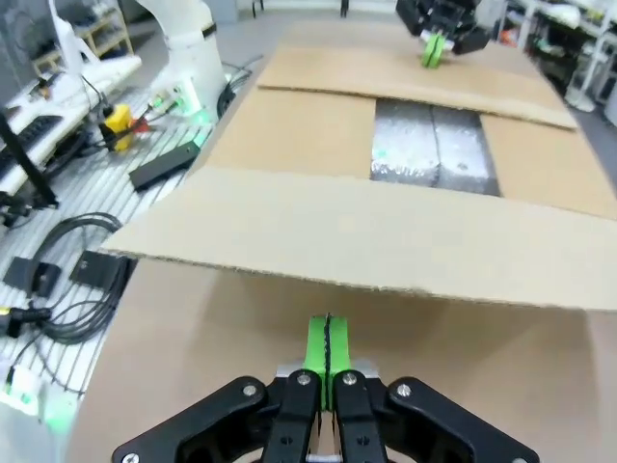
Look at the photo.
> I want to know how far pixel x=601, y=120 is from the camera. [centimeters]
210.7 cm.
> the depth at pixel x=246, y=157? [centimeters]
25.8 cm.
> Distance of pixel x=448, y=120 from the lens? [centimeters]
33.0 cm.
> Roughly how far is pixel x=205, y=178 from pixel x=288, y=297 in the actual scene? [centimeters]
12.7 cm.
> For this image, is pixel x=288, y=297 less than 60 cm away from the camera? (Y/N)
Y.
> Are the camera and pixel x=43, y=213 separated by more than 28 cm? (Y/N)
Y.
